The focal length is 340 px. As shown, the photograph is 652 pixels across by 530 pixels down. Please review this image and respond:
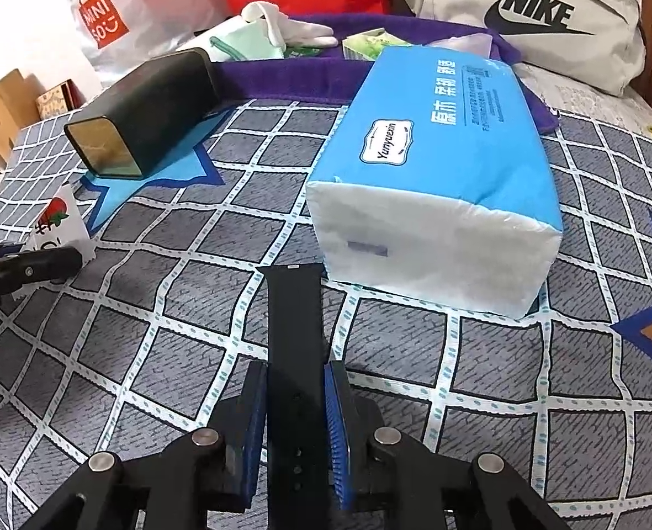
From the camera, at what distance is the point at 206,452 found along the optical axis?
67 millimetres

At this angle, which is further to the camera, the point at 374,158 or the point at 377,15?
the point at 377,15

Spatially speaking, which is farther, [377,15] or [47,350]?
[377,15]

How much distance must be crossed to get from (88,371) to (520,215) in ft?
0.636

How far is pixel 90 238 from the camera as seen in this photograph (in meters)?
0.191

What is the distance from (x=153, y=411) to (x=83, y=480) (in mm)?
77

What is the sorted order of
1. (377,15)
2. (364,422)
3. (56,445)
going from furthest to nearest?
(377,15) → (56,445) → (364,422)

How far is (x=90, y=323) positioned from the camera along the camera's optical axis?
0.148 m

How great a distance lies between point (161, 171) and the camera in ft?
0.744

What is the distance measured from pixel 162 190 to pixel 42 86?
3.071 ft

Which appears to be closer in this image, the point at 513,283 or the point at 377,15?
the point at 513,283

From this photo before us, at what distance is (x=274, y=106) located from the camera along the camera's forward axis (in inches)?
10.17

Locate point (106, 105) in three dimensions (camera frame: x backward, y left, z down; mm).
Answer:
(-194, 159, -123)

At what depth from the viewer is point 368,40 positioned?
0.891ft

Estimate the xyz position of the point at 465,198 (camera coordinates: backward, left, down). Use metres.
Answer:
(-0.095, -0.042, -0.020)

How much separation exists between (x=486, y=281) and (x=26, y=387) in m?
0.234

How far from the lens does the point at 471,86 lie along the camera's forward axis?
135mm

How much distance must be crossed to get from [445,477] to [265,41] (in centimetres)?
35.6

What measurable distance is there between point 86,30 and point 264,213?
1.720ft

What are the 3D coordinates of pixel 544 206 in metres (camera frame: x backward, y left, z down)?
(-0.092, -0.070, -0.019)

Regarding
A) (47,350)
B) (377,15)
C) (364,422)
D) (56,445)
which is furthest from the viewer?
(377,15)

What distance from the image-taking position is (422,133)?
0.113m

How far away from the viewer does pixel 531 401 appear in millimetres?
101
